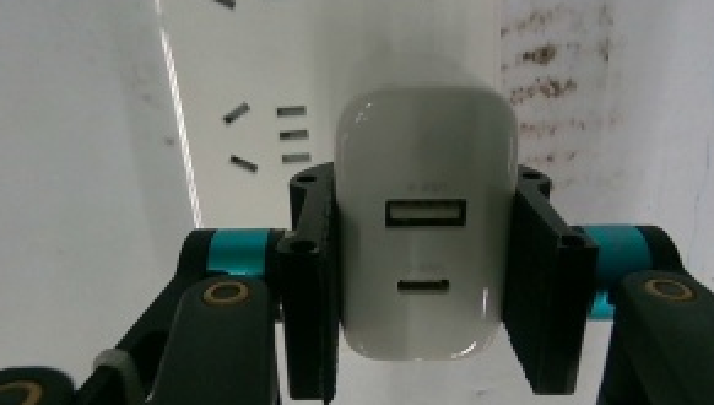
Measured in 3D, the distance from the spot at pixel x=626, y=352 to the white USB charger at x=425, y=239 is 1.5 in.
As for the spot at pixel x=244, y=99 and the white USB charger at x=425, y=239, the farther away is the spot at pixel x=244, y=99.
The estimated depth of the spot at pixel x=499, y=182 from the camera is 3.8 in.
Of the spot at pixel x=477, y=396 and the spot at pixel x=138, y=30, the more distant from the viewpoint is the spot at pixel x=477, y=396.
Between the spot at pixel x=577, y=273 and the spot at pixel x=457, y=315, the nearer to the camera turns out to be the spot at pixel x=577, y=273.
